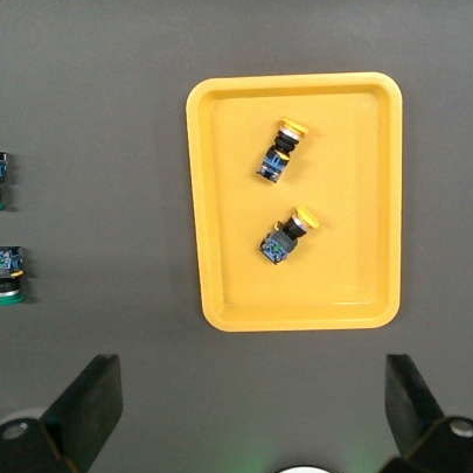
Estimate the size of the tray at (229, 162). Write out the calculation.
True span ≈ 33.1 cm
Opposite edges: (293, 74), (301, 329)
Span in pixels = √((301 − 293)² + (329 − 74)²) = 255 px
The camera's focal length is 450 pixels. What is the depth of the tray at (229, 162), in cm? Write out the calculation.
Depth = focal length × true span / span in pixels = 450 × 33.1 / 255 = 58.4 cm
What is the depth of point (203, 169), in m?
0.577
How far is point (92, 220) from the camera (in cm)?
62.2
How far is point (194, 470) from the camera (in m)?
0.698
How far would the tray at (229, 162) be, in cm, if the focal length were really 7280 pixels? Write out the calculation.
Depth = focal length × true span / span in pixels = 7280 × 33.1 / 255 = 945.0 cm
